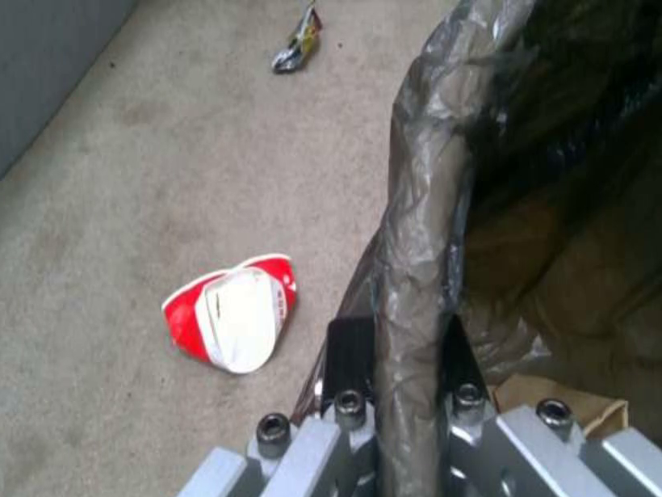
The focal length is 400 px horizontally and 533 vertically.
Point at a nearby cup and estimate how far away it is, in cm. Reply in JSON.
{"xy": [233, 311], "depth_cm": 46.0}
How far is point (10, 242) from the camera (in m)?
0.54
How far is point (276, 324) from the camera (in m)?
0.47
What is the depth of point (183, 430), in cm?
42.6
